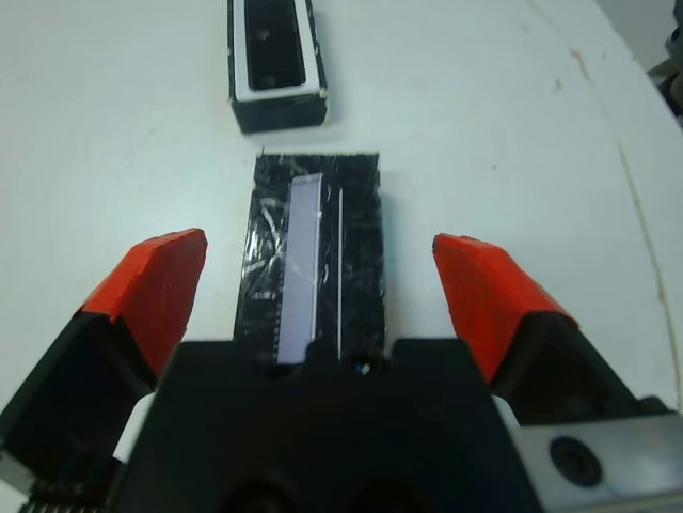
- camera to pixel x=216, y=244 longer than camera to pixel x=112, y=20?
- no
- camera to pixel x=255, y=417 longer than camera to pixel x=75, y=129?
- no
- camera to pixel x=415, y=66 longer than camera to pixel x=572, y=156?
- yes
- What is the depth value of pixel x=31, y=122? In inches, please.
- Roughly 7.4 inches from the viewpoint.
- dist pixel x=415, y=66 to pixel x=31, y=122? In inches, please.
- Roughly 9.2 inches in a straight line.
